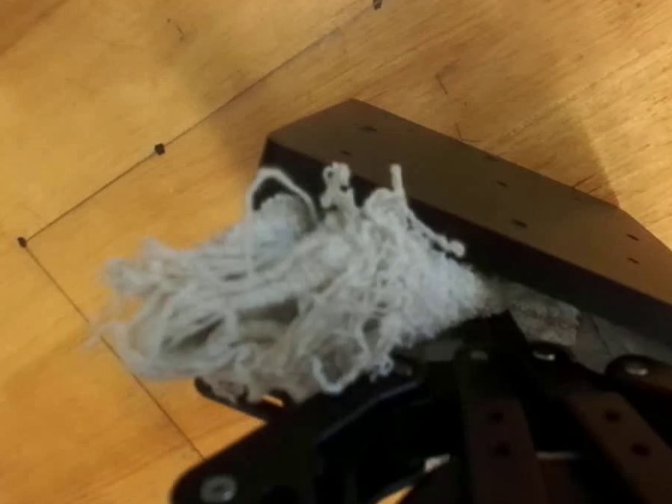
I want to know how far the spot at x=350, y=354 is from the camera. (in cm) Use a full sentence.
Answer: By my estimate, the spot at x=350, y=354 is 11.6 cm from the camera.
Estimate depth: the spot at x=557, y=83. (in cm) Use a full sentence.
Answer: The estimated depth of the spot at x=557, y=83 from the camera is 23.6 cm.
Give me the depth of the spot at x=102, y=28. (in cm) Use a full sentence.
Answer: The z-distance from the camera to the spot at x=102, y=28 is 26.8 cm.
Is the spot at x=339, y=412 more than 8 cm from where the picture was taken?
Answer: Yes
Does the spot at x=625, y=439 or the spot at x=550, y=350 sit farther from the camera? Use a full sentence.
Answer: Of the two, the spot at x=625, y=439 and the spot at x=550, y=350, the farther is the spot at x=550, y=350.
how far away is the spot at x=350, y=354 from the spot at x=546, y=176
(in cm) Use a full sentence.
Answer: The spot at x=546, y=176 and the spot at x=350, y=354 sit about 17.4 cm from each other.
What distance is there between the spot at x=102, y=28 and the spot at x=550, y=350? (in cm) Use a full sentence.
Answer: Going straight from the spot at x=102, y=28 to the spot at x=550, y=350 covers 25.0 cm.
